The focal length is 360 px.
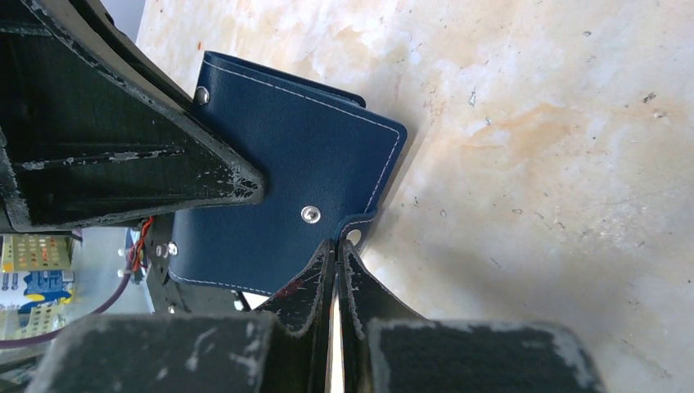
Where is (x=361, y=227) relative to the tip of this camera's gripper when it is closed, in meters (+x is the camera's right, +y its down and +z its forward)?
(0.010, -0.008, 0.010)

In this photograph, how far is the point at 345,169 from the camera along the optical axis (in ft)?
0.485

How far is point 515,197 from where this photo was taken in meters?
0.124

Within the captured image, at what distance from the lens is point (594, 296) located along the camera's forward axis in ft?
0.346

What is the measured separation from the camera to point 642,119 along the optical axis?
3.97 inches

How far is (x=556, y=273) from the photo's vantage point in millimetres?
113

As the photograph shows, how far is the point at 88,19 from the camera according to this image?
0.392ft

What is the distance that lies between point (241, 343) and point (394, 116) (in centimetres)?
14.5

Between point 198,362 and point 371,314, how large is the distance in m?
0.050

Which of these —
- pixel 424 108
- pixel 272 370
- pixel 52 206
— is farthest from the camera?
pixel 424 108

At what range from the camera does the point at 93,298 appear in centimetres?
52.4

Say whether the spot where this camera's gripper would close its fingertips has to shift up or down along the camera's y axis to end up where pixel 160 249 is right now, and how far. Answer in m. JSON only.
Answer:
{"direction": "down", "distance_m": 0.028}

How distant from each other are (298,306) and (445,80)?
0.367ft

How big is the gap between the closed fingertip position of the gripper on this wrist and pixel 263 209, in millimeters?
36

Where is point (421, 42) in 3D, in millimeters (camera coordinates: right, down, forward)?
(33, -70, 157)

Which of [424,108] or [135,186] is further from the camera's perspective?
[424,108]

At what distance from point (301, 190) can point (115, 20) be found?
547mm

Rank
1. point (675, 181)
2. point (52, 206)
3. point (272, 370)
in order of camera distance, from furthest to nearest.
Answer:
point (52, 206)
point (675, 181)
point (272, 370)

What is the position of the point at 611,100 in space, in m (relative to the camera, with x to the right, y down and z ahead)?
(0.080, -0.030, 0.106)

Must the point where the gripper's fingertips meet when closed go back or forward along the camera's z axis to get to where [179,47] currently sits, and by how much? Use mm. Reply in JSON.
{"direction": "forward", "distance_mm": 219}

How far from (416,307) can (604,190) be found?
8.0cm

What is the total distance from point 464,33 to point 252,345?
5.80 inches

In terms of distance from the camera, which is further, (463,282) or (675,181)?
(463,282)

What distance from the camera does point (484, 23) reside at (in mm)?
137

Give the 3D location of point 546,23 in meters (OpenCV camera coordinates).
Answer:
(0.069, -0.061, 0.121)

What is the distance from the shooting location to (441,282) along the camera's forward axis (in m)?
0.141

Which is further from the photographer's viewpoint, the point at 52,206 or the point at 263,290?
the point at 263,290
